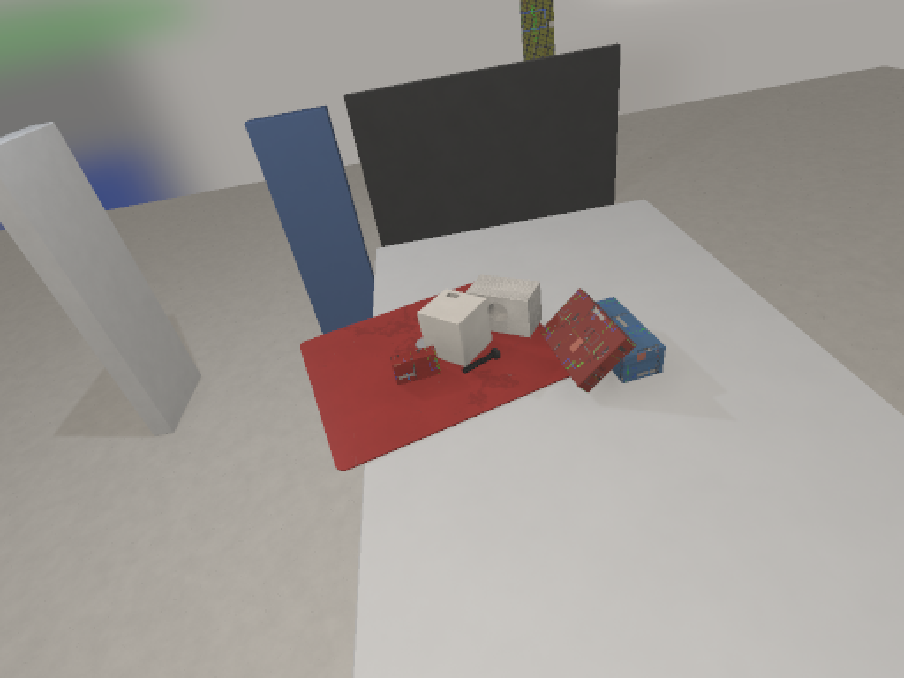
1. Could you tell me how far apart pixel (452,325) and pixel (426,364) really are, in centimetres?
5.9 centimetres.
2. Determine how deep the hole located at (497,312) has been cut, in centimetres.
1.8 centimetres.
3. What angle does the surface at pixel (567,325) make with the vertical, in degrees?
48 degrees.
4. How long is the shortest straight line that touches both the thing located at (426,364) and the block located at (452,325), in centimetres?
1.3 centimetres.
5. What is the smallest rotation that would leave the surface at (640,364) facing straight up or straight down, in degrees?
89 degrees.
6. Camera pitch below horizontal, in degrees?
35 degrees.
